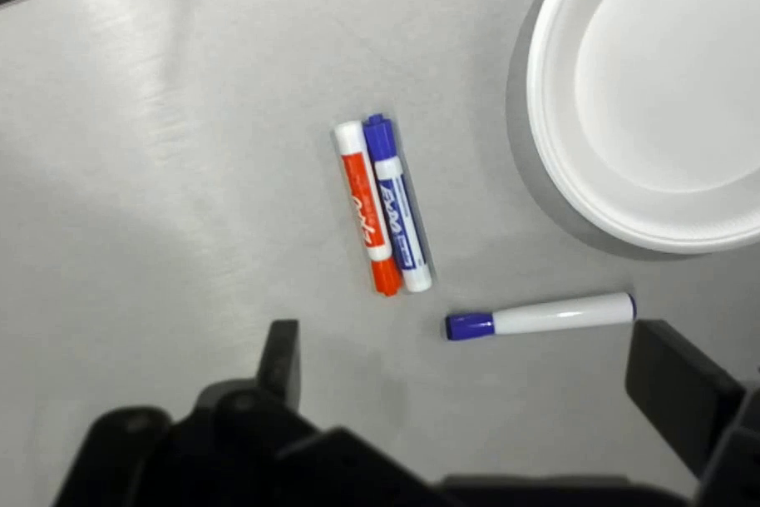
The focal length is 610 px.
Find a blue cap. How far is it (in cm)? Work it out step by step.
Position in the image: (471, 326)
Edge pixels: (446, 328), (492, 323)
Size in pixels = √((492 − 446)² + (328 − 323)²) = 46 px
True size ≈ 3.2 cm
Depth = focal length × true size ÷ size in pixels = 610 × 3.2 ÷ 46 = 42.4 cm
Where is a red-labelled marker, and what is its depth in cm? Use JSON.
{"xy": [362, 198], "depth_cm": 39.3}
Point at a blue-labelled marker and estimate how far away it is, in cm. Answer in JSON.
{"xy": [402, 219], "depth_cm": 39.6}
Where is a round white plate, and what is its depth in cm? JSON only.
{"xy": [703, 78], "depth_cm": 38.0}
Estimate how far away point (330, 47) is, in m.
0.379
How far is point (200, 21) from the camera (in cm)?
37.5
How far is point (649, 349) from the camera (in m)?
0.148
